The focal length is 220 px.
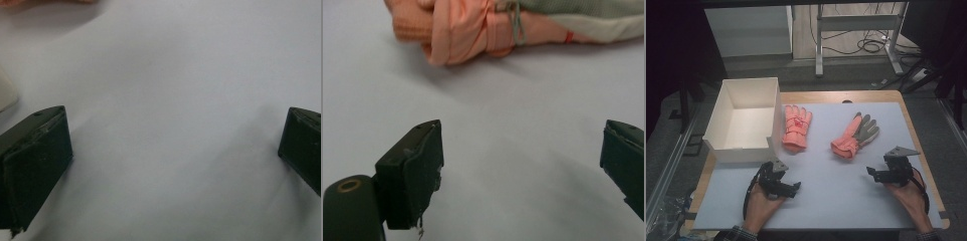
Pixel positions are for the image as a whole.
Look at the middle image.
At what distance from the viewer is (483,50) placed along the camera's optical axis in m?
0.159

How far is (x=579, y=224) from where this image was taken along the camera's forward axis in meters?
0.104

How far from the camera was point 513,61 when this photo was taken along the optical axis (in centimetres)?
16.2

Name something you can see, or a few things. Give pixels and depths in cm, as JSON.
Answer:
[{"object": "grey-palmed glove", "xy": [532, 20], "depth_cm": 14.3}]

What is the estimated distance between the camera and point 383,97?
158 millimetres

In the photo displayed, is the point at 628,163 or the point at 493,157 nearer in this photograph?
the point at 628,163

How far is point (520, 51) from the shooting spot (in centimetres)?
16.7

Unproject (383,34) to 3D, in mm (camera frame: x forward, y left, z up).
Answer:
(194, 85, 74)

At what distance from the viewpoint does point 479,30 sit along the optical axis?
142 mm

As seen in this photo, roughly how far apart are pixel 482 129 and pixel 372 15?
0.164m

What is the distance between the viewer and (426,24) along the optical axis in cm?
14.1

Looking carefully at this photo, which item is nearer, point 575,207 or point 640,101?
point 575,207

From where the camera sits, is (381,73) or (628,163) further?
(381,73)

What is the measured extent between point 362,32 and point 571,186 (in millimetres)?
208

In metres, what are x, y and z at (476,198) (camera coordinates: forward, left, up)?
(0.116, 0.003, -0.041)

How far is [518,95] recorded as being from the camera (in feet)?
0.479

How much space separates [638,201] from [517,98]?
92 millimetres

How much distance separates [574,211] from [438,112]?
99 millimetres
